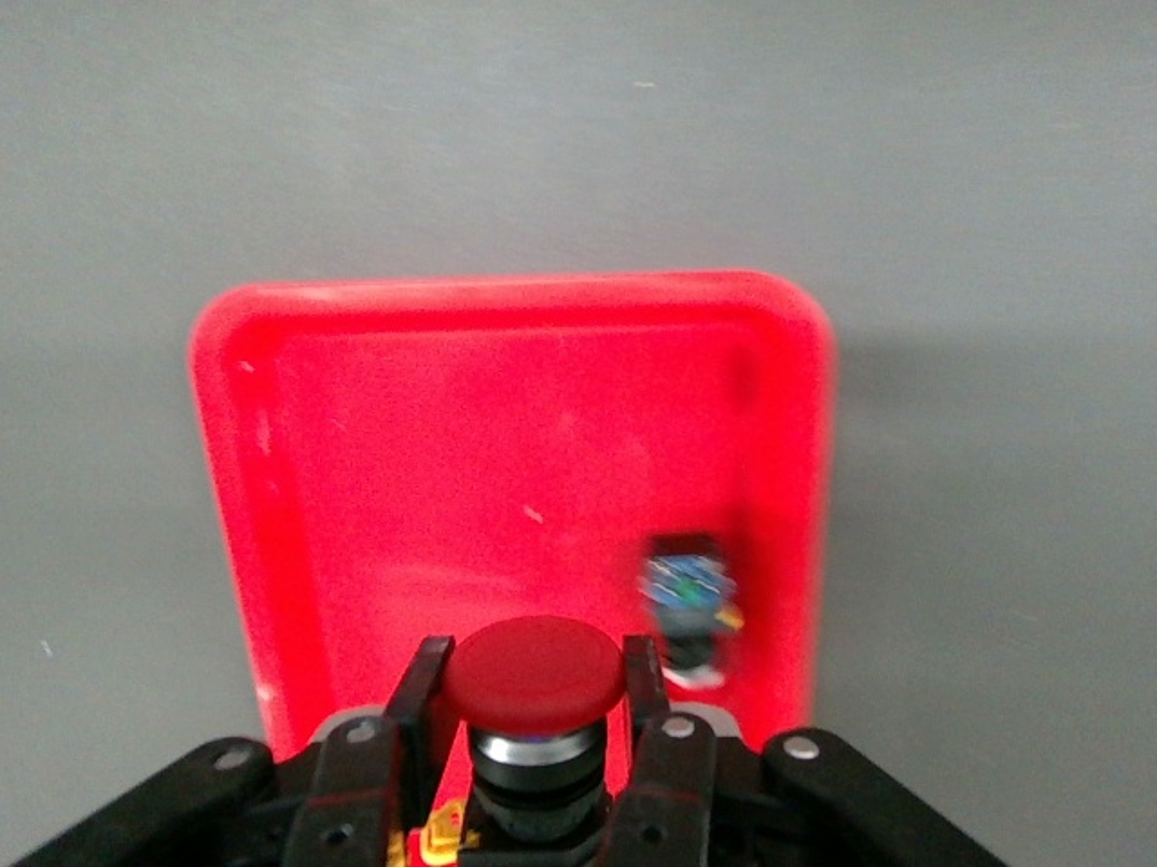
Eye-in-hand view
Query: How far is the red-capped button at x=528, y=676 to the red tray at x=447, y=456 in cm? Format: JSON
Result: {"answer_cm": 20.0}
Query: How far does the red-capped button at x=528, y=676 lie from the point of view of this shot in cm? Format: JSON
Result: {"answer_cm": 13.9}
Query: how wide would u say the red-capped button at x=528, y=676 is
Use cm. Format: JSON
Result: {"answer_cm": 3.5}
Query: Give me the range from the camera to the red tray at x=447, y=456. Use cm. Format: JSON
Result: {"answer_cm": 32.8}
